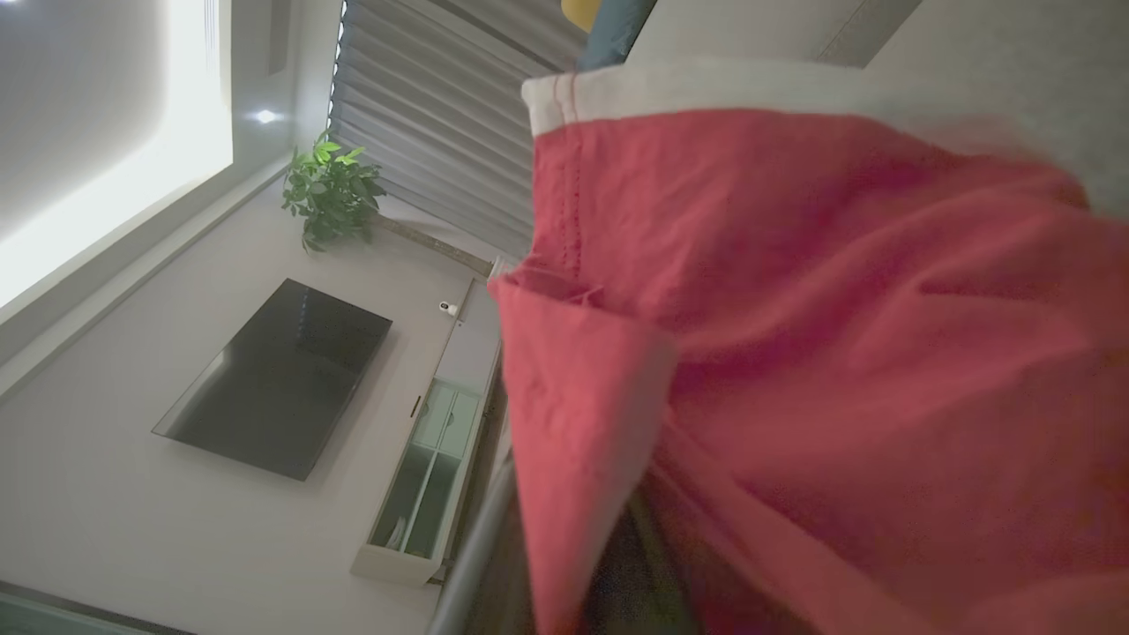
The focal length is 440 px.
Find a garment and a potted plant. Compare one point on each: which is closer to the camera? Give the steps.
Garment: pixel (813, 298), depth ≈ 11.6 cm
Potted plant: pixel (331, 190), depth ≈ 309.1 cm
Depths: 11.6 < 309.1
Answer: garment
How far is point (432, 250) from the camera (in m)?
3.657
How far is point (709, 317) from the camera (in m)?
0.118
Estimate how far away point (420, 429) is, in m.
2.341
